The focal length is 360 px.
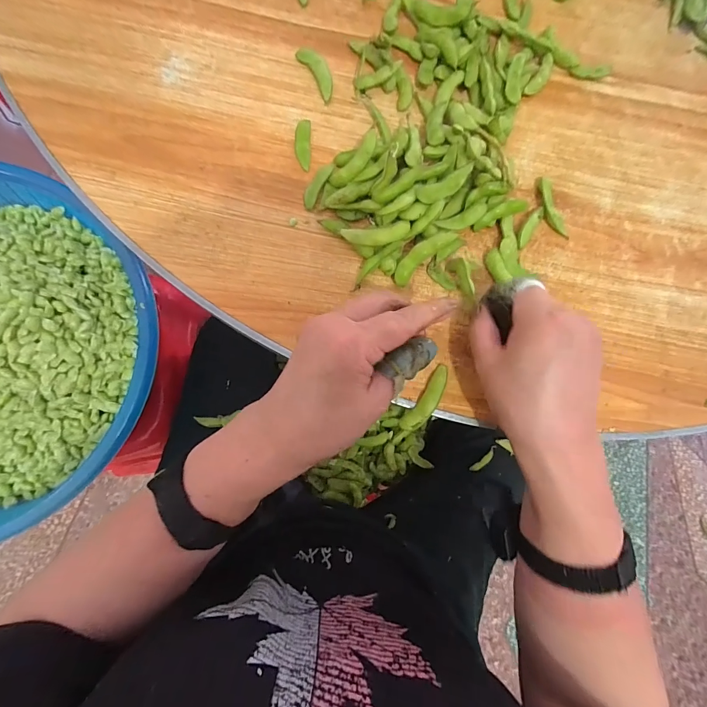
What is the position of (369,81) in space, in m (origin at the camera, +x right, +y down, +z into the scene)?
(0.014, -0.239, 0.315)

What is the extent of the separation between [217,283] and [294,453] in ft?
0.500

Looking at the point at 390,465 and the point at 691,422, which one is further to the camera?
the point at 390,465

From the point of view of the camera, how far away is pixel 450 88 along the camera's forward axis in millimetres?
318

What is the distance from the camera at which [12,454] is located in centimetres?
38.8

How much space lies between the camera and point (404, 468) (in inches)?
20.25

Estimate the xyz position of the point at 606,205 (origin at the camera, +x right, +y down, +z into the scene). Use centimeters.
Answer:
(23.0, -13.5, 32.6)

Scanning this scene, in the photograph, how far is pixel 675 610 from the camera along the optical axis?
3.164 ft

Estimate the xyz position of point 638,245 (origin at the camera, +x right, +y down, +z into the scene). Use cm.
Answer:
(25.8, -9.8, 32.4)

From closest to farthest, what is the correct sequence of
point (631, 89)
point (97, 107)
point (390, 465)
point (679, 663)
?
1. point (97, 107)
2. point (631, 89)
3. point (390, 465)
4. point (679, 663)

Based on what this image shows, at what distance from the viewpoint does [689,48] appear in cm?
35.8

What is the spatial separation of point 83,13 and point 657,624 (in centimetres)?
160.6

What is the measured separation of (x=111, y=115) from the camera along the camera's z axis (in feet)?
0.958

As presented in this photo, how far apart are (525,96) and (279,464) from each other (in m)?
0.388

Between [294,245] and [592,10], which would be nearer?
[294,245]

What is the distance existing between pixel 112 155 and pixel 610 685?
20.58 inches

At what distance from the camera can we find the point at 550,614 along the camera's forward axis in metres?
0.248

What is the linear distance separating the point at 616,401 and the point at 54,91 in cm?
52.3

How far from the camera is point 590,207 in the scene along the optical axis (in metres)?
0.325

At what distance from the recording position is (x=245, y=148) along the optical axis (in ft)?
0.991

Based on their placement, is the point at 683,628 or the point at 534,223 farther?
the point at 683,628

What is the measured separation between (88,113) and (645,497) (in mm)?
1395

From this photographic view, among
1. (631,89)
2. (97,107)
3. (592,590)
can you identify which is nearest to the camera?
(592,590)
